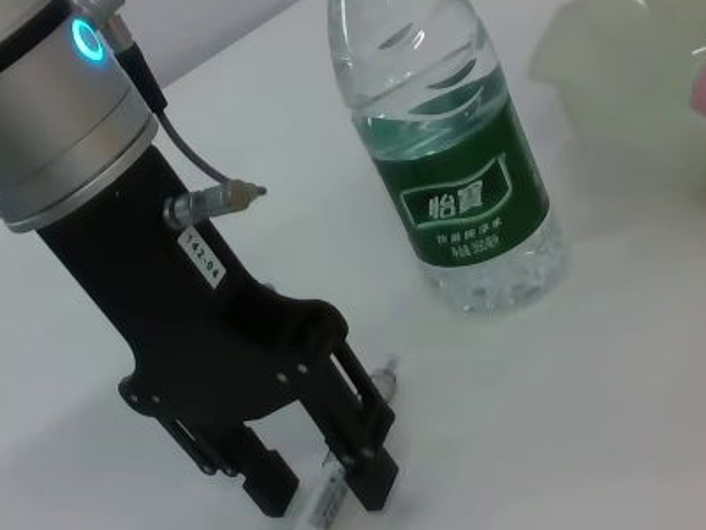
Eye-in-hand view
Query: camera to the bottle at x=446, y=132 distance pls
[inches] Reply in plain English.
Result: In camera coordinates, the bottle at x=446, y=132 has a depth of 15.6 inches.
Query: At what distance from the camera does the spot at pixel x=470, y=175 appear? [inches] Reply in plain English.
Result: In camera coordinates, the spot at pixel x=470, y=175 has a depth of 16.0 inches.
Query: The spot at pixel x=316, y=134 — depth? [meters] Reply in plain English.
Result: Relative to the camera, the spot at pixel x=316, y=134 sits at a depth of 0.667 meters.
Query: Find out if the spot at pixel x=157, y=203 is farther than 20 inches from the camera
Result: No
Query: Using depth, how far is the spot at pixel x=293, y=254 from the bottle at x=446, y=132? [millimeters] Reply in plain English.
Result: The distance from the spot at pixel x=293, y=254 to the bottle at x=446, y=132 is 176 millimeters.
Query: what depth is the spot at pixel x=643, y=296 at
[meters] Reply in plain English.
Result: The distance from the camera to the spot at pixel x=643, y=296 is 0.418 meters.
